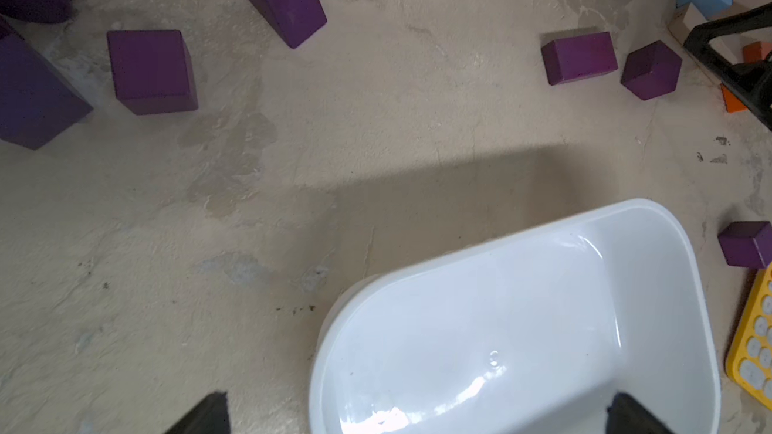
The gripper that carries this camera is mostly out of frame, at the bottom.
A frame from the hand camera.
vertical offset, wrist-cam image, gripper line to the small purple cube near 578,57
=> Up by 37 mm.
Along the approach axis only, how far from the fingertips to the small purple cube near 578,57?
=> 241 mm.
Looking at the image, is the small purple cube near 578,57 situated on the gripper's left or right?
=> Right.
